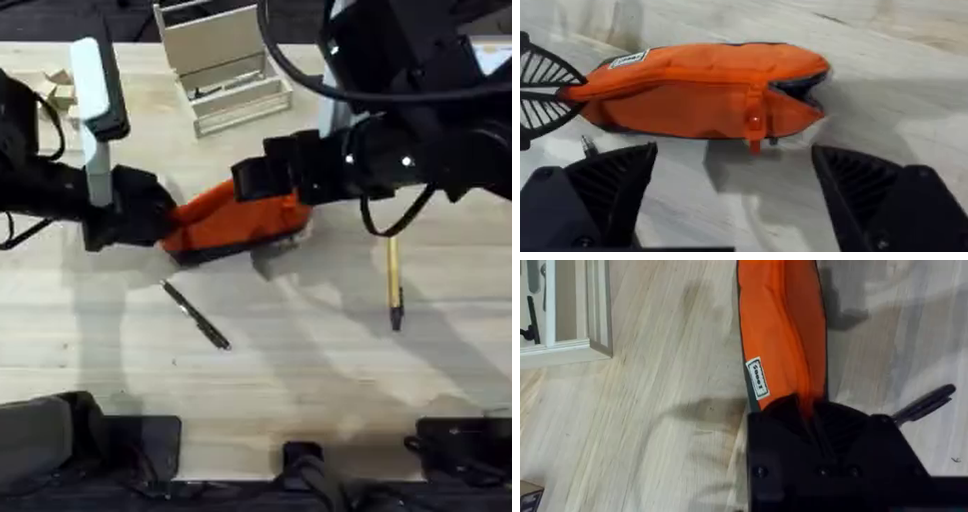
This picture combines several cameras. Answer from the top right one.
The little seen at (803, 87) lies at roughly 27 cm from the camera.
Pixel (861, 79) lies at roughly 32 cm from the camera.
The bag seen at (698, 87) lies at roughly 26 cm from the camera.
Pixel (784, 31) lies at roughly 33 cm from the camera.
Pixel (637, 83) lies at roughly 26 cm from the camera.
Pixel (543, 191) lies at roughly 13 cm from the camera.
